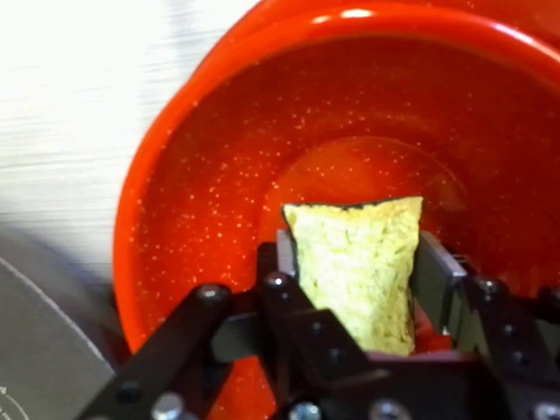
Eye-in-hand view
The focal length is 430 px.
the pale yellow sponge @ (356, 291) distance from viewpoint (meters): 0.153
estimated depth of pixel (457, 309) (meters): 0.128
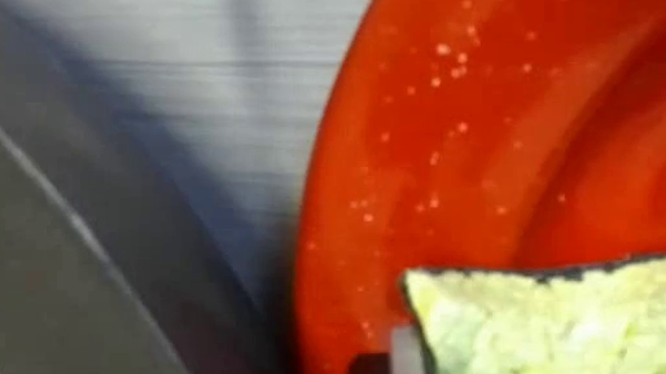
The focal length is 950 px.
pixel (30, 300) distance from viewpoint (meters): 0.256
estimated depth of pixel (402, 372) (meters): 0.146
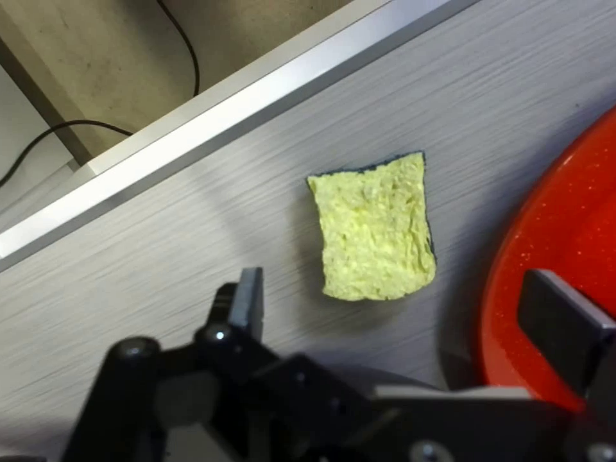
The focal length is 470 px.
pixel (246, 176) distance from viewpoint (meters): 0.220
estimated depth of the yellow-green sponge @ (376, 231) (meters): 0.216
